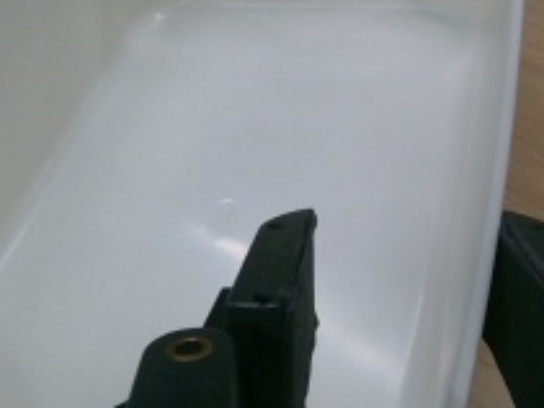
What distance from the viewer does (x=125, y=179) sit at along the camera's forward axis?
0.803 feet

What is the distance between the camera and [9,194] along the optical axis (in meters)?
0.240

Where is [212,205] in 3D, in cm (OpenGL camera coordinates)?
(-2.2, -0.1, -22.7)

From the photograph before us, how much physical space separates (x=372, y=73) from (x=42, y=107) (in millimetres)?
141

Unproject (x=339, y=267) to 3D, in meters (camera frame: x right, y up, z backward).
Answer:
(0.025, -0.023, -0.202)

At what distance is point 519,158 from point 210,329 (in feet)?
0.582

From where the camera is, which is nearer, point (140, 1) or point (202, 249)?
point (202, 249)

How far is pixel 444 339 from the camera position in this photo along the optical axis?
0.173 meters

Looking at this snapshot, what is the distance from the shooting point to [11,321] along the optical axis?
8.58 inches

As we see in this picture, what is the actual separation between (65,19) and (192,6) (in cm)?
6.6

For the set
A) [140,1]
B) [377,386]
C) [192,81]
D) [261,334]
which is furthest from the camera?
[140,1]

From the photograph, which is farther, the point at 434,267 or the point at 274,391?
the point at 434,267

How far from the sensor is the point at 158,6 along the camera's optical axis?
0.296m

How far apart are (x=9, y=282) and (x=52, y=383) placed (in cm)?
4.9

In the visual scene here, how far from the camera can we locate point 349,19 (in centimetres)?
27.2

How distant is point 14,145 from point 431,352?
0.181 metres

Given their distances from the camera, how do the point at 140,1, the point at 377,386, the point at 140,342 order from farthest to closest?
the point at 140,1
the point at 140,342
the point at 377,386

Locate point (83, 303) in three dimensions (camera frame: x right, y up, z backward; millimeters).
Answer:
(-67, -36, -215)

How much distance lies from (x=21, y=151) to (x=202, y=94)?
7.7cm

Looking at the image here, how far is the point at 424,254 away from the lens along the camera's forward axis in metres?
0.196

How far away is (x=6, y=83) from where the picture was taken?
23.4 cm

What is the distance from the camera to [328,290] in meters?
0.199

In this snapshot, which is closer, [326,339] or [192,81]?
[326,339]
